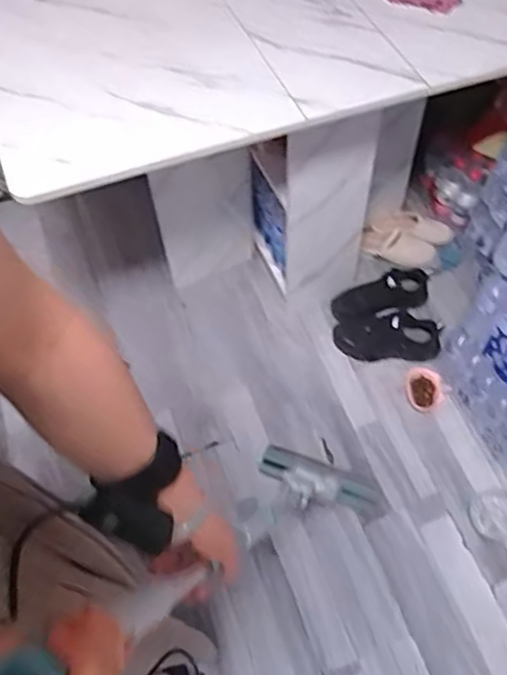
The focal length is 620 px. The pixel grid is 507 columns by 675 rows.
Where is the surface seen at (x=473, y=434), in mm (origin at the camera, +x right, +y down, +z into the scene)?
(512, 226, 1395)

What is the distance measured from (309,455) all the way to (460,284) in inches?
26.82

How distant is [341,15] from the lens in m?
1.16

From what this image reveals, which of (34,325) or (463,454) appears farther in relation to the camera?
(463,454)

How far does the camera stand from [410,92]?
1034 mm

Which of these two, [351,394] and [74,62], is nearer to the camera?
[74,62]

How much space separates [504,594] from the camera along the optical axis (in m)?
1.24

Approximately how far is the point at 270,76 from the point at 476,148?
810 mm

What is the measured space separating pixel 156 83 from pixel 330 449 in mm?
854

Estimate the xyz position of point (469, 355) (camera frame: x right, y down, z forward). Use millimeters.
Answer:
(495, 42, 1373)

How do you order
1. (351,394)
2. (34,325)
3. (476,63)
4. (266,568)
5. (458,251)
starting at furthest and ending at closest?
(458,251) > (351,394) > (266,568) > (476,63) > (34,325)

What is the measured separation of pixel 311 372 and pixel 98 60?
32.46 inches

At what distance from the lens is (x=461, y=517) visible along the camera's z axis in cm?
132.3

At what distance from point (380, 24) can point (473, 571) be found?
1.12m

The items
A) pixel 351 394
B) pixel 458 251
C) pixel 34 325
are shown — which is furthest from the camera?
pixel 458 251

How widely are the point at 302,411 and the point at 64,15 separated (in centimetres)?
95.8

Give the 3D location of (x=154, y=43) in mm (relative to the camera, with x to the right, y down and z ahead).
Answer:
(-178, -534, 1136)

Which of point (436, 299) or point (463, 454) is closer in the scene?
point (463, 454)

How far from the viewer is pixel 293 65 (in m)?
1.07

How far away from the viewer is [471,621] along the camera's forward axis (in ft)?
4.00

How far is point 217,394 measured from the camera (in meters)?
1.52

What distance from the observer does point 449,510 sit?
1332 mm

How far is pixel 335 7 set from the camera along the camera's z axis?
1.16 metres
